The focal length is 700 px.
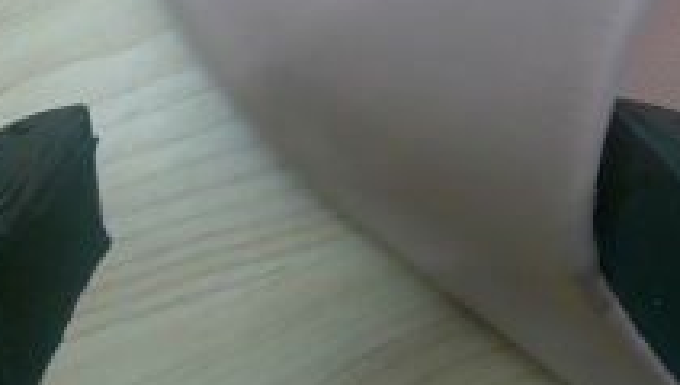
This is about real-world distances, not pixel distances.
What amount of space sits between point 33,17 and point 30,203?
11.9cm

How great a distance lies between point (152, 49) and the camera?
173 mm

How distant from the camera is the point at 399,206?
0.139 meters

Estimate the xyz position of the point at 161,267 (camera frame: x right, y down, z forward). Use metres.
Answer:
(-0.042, 0.018, 0.163)

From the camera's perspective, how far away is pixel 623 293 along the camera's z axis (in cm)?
9.9

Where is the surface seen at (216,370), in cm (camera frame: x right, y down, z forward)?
(-2.8, 4.0, 15.7)

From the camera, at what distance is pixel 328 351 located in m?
0.154

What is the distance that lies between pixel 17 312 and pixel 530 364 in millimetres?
106

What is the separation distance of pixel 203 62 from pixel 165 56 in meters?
0.012

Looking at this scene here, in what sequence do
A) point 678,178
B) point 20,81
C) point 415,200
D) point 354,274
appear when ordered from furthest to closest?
point 20,81, point 354,274, point 415,200, point 678,178

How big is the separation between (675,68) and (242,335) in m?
0.109

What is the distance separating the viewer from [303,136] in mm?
148

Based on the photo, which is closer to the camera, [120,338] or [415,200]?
[415,200]

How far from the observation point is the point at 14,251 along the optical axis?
0.250 feet

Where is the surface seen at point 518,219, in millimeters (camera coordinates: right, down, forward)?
(26, 4, 104)

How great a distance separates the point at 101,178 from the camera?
0.169 m

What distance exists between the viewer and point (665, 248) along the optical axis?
0.297ft

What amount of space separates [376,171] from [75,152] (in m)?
0.061

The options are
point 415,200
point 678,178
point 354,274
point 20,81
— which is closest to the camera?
point 678,178

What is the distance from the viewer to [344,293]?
0.511ft

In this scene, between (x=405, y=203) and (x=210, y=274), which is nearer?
(x=405, y=203)

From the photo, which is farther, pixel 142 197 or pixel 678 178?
pixel 142 197

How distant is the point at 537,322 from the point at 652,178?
0.176 ft
